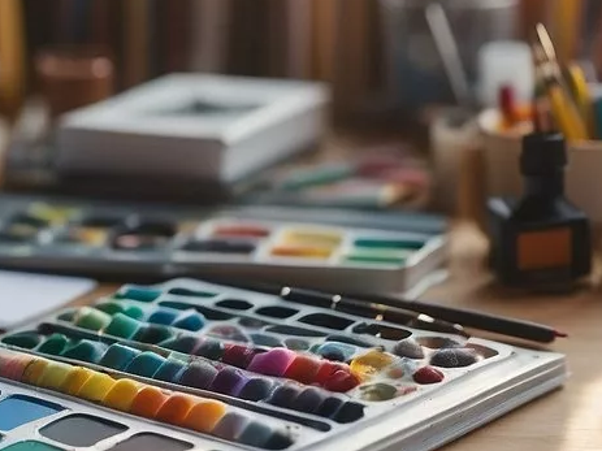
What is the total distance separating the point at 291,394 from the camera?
0.88 m

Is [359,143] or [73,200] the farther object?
[359,143]

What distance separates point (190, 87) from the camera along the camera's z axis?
1.53 metres

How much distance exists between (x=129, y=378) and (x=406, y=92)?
76 centimetres

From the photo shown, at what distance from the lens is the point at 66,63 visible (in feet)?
5.15

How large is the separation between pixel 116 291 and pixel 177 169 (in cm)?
26

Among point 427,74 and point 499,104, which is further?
point 427,74

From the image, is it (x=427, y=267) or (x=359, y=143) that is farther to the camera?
(x=359, y=143)

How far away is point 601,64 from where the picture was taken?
61.1 inches

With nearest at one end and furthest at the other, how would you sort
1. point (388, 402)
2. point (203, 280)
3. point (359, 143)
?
point (388, 402) → point (203, 280) → point (359, 143)

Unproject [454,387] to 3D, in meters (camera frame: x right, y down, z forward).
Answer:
(0.08, 0.08, 0.92)

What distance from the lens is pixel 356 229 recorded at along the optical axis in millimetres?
1241

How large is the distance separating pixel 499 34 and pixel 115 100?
0.38 meters

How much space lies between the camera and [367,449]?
32.8 inches

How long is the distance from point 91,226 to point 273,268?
18 cm

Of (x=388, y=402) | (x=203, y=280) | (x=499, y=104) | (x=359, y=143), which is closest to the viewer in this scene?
(x=388, y=402)

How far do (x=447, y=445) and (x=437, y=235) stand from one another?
344mm

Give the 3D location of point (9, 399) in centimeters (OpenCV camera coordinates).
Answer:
(-15, 9, 90)

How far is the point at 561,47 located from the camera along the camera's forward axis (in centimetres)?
164

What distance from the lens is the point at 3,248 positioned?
120 cm

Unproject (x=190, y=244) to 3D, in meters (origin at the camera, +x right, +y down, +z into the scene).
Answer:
(-0.08, 0.01, 1.20)

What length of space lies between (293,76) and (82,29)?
0.68 ft

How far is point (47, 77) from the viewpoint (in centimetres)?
156
